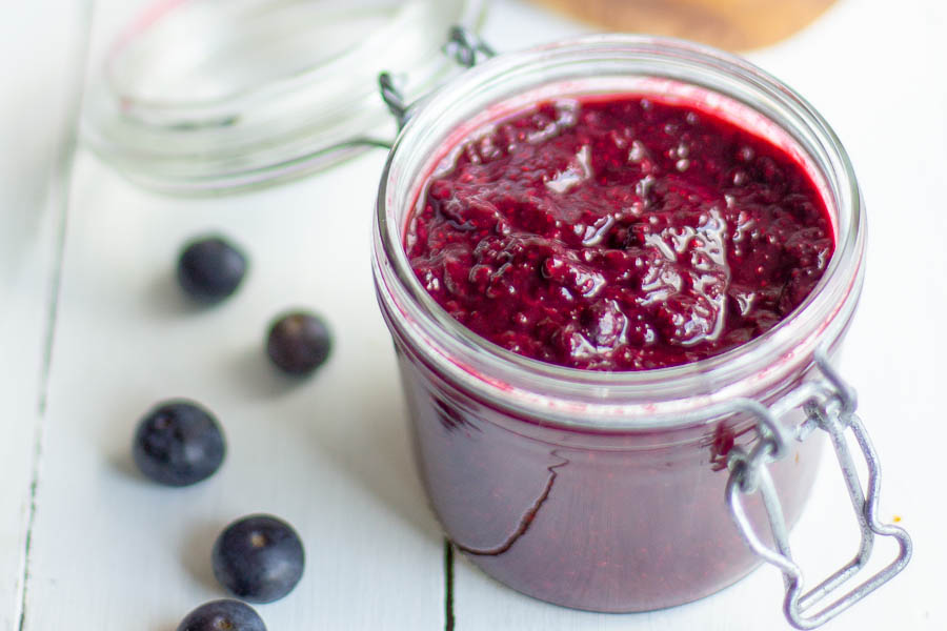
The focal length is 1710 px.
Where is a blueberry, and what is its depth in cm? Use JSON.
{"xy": [178, 444], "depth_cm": 32.6}
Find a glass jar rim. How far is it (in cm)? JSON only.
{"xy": [626, 387], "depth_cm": 26.3}
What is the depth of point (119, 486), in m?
0.336
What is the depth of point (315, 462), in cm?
33.7
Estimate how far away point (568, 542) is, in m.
0.295
